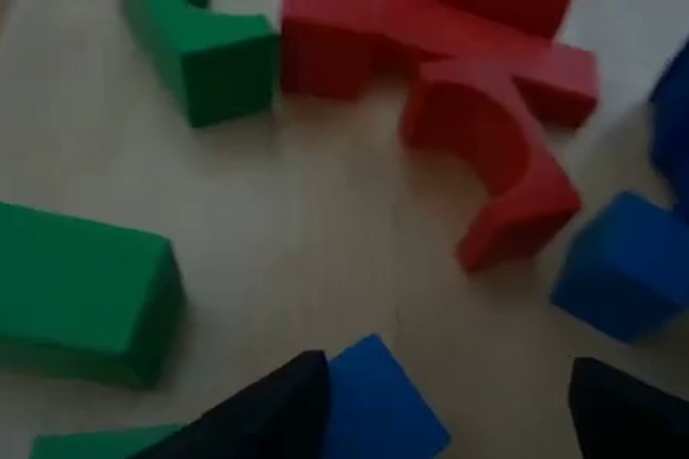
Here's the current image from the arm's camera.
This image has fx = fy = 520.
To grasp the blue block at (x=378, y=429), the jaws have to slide left.
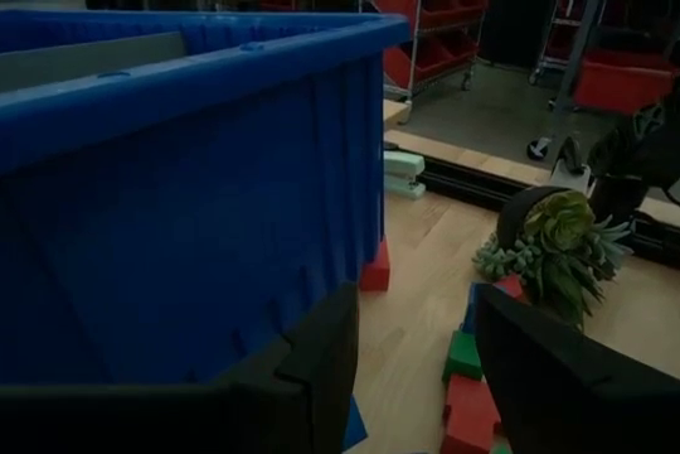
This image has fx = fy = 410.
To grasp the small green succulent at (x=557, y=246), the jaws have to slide right.
